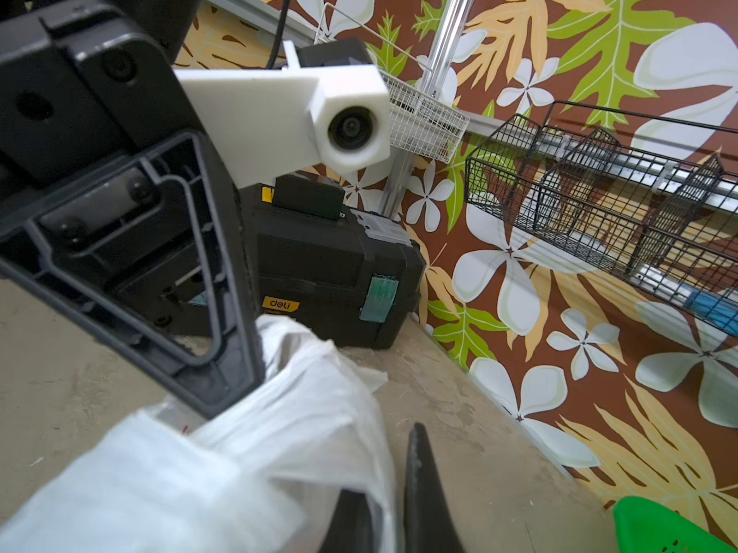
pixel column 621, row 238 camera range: 0.43 m
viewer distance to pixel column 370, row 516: 0.07 m
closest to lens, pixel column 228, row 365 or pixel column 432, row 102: Pixel column 228, row 365
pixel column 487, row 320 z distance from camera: 0.60 m
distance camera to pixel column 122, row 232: 0.09 m
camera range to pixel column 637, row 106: 0.42 m
